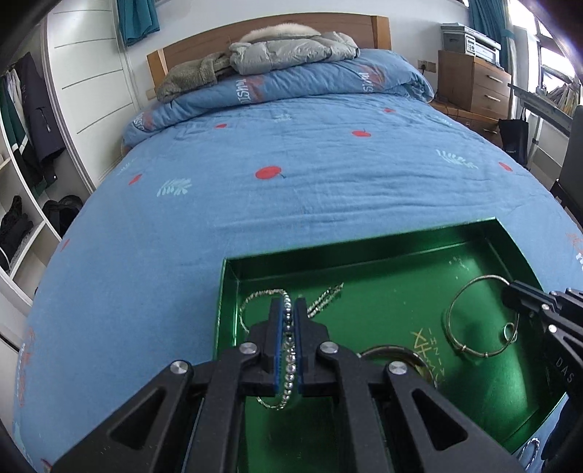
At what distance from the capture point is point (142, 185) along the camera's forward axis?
417 mm

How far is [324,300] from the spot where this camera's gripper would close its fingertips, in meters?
0.060

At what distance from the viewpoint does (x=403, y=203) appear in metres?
0.260

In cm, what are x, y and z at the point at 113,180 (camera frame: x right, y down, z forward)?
(-54.8, -20.4, 52.2)

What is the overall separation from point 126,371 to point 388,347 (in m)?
0.235

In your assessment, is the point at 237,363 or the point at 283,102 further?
the point at 283,102

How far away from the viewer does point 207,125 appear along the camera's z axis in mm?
670

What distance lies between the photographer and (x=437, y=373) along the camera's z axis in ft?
0.395

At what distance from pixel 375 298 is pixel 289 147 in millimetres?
343

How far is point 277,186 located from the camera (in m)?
0.312

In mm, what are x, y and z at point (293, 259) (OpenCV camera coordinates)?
(4, 12, 189)

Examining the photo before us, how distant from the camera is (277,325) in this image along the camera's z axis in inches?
3.55

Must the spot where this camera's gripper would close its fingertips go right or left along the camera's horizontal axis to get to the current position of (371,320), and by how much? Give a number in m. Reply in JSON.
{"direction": "right", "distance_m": 0.067}

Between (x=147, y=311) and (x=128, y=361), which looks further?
(x=147, y=311)

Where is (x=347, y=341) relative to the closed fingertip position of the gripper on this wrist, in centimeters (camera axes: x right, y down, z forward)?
(4.4, 3.8, 2.3)

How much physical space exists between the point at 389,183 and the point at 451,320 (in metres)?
0.210

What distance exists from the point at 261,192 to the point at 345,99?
2.261ft

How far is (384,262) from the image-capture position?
0.643 feet

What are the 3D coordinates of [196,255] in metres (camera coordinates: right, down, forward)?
(-0.104, 0.012, 0.238)

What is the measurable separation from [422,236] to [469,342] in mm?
108

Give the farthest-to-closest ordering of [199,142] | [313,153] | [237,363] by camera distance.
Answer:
[199,142] > [313,153] > [237,363]

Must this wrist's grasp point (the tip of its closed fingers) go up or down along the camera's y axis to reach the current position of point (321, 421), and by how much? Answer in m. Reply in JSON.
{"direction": "down", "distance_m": 0.085}

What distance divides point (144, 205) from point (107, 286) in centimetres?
17.8

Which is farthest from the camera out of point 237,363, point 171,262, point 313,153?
point 313,153

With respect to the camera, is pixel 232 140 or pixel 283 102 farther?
pixel 283 102

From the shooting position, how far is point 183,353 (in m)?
0.161

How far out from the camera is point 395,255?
19.5 cm
